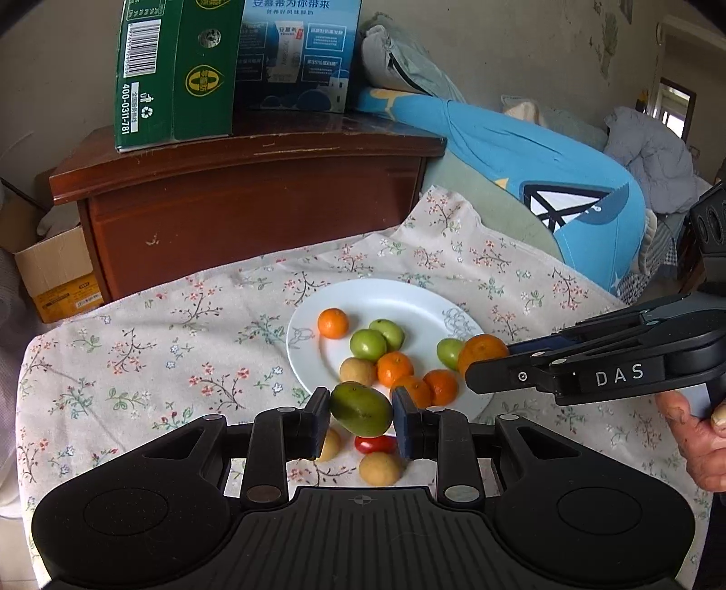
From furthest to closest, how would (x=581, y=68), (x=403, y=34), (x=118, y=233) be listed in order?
(x=581, y=68), (x=403, y=34), (x=118, y=233)

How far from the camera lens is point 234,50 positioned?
0.217 meters

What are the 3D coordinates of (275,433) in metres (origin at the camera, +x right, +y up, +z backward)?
(-0.025, -0.034, -0.090)

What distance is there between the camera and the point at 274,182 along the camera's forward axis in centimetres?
34.3

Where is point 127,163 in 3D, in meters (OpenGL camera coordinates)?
(-0.207, 0.131, -0.221)

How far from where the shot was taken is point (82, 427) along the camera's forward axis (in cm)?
19.6

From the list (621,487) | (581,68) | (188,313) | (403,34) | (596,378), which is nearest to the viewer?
(621,487)

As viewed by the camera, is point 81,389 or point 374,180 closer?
point 81,389

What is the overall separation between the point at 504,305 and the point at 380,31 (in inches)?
18.21

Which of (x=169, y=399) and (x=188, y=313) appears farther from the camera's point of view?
(x=188, y=313)

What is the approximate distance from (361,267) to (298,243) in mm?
87

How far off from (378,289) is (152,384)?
0.257 meters

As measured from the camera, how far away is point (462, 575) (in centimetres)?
3.8

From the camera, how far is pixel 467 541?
0.147ft

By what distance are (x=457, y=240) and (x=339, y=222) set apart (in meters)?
0.169

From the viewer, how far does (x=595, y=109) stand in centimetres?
123.3

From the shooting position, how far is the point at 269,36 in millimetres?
400

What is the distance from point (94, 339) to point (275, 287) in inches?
8.29

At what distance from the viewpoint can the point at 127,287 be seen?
0.303m

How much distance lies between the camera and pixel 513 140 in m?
0.354

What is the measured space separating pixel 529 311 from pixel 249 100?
552 millimetres

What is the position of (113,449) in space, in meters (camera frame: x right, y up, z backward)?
(-0.194, -0.106, -0.194)

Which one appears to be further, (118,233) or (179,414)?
(118,233)
